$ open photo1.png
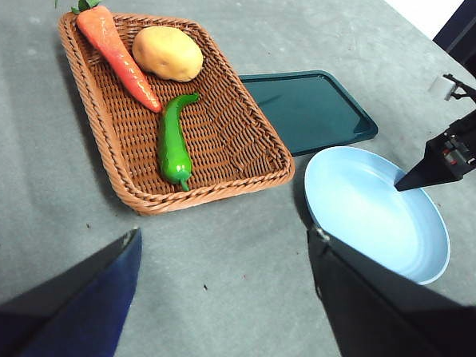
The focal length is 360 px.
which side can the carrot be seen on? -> left
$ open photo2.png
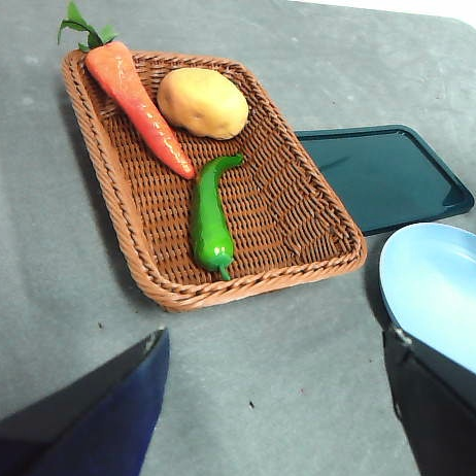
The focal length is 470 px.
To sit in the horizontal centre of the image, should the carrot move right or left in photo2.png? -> right
